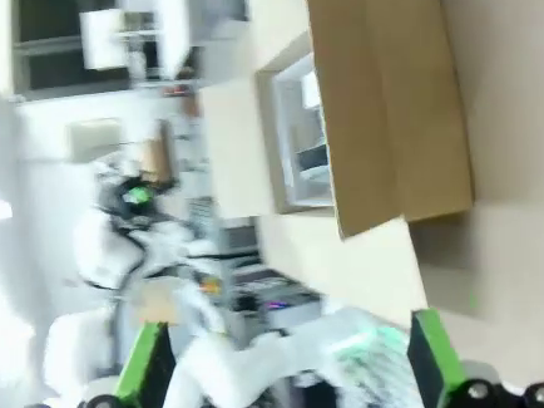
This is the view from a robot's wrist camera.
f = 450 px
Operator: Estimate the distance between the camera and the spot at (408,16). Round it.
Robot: ~17 inches
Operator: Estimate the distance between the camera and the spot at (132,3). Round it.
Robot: ~190 inches
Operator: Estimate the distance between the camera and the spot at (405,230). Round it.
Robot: ~17 inches
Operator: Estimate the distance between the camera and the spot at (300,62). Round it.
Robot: ~28 inches
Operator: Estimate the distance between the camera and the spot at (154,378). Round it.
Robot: ~5 inches
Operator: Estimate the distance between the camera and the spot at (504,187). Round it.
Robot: ~17 inches
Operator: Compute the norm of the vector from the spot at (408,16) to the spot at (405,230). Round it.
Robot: ~9 inches
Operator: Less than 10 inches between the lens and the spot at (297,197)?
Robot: nope
